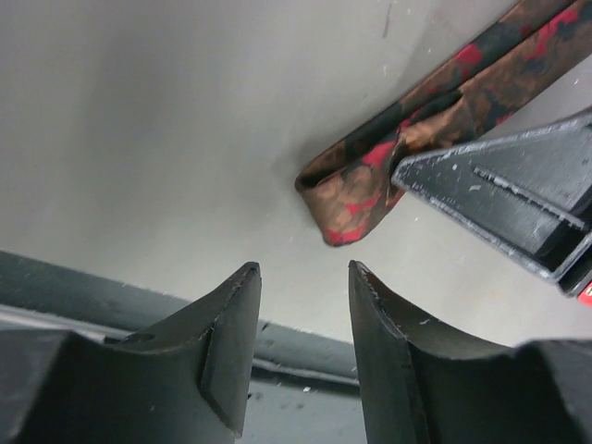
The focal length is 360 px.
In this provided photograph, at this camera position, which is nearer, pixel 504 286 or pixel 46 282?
pixel 46 282

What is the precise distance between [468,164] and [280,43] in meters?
0.098

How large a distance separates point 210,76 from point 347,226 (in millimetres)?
93

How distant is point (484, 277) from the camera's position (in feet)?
0.851

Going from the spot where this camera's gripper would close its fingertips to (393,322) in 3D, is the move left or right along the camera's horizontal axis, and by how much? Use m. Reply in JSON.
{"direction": "right", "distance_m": 0.021}

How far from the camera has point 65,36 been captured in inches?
5.20

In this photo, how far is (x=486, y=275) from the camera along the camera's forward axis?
25.8 cm

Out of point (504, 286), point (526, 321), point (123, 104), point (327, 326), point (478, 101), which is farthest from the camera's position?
point (526, 321)

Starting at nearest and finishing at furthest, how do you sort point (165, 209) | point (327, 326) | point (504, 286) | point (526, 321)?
point (165, 209) → point (327, 326) → point (504, 286) → point (526, 321)

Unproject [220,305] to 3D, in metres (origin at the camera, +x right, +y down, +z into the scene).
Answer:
(-0.021, 0.022, 0.096)

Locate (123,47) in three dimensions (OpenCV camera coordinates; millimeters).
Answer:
(-69, -68, 139)

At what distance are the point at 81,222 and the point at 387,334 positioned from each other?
14.1 centimetres

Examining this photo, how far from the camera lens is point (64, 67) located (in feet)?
0.444

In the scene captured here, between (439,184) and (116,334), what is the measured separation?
0.183 meters

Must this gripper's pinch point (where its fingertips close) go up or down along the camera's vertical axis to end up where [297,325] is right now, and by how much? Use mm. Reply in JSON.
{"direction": "down", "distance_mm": 43}

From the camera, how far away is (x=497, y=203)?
15.6cm

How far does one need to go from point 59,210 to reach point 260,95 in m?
0.100

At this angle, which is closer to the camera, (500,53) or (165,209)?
(165,209)

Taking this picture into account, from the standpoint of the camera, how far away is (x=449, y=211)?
0.539ft

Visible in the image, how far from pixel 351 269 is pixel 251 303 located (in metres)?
0.041

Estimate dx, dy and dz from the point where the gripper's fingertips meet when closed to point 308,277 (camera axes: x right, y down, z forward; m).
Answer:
(0.003, 0.013, 0.058)

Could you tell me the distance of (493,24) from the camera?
0.186 meters

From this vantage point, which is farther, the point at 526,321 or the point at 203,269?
the point at 526,321

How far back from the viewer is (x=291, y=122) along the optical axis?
17.2 centimetres

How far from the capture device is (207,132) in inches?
6.34

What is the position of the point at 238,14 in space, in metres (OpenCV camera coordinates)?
(-0.026, -0.086, 0.148)

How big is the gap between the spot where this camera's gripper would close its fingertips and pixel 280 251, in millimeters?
48
